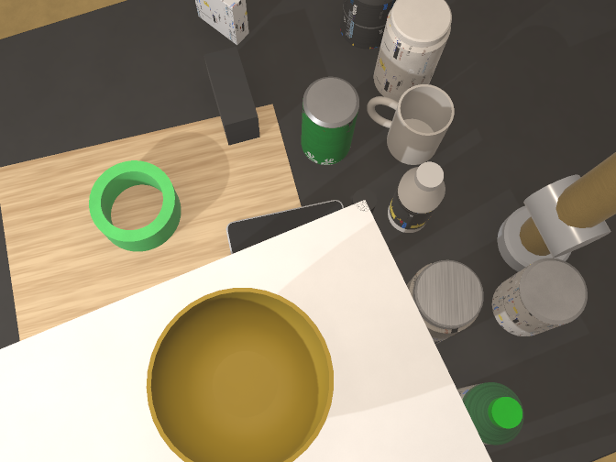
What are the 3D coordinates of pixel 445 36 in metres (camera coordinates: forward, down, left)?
(0.776, -0.229, -0.162)

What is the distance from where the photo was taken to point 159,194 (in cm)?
85.2

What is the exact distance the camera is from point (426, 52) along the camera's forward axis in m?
0.773

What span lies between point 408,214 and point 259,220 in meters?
0.189

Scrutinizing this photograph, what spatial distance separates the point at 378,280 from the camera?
0.503 m

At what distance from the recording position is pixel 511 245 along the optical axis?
0.810 metres

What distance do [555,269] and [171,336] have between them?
0.459 meters

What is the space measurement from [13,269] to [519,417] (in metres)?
0.617

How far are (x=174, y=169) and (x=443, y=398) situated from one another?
0.512 metres

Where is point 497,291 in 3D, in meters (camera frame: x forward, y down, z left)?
(0.812, 0.074, -0.232)

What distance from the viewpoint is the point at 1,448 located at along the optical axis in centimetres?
46.1

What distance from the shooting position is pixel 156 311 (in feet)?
1.613

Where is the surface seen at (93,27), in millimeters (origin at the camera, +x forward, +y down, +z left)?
(920, -287, 303)

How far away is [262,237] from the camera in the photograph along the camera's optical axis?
83.1cm

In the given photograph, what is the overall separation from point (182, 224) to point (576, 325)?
1.668 feet

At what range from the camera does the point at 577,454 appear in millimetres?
777

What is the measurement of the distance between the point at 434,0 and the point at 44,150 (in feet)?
1.746

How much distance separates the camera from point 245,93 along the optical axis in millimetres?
828

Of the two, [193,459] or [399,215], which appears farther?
[399,215]
